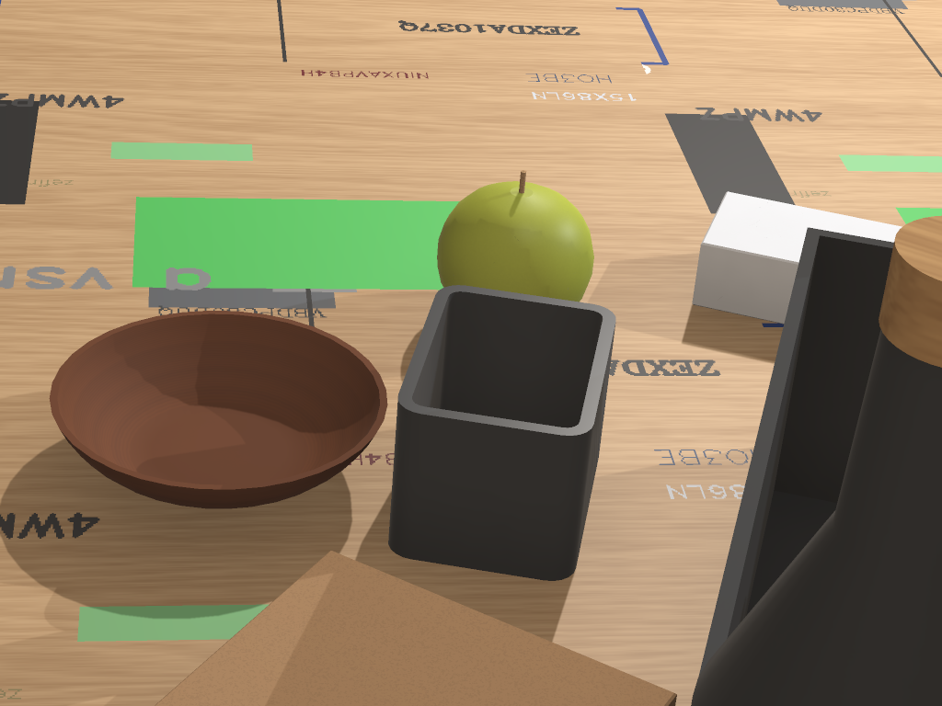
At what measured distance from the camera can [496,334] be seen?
85.3 cm

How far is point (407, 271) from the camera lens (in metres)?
0.994

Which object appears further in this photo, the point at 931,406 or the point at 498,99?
the point at 498,99

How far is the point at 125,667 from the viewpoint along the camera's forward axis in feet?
2.400

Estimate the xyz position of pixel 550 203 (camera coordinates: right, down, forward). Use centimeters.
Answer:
(3.5, -6.6, 92.5)

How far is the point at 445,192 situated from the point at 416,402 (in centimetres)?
29.7

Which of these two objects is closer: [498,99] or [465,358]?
[465,358]

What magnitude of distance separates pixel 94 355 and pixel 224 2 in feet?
1.518

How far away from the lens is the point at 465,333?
0.855m

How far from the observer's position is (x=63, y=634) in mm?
745

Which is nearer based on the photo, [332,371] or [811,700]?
[811,700]

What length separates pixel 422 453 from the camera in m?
0.773

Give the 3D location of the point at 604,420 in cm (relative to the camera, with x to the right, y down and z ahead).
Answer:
(5.7, 2.9, 89.3)

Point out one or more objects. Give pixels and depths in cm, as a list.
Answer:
- bin (497, 464): 77.0 cm

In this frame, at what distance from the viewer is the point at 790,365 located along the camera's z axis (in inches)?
28.35

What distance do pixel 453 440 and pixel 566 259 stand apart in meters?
0.173

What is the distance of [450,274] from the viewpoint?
92.8 cm

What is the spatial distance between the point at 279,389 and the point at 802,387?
0.712 feet
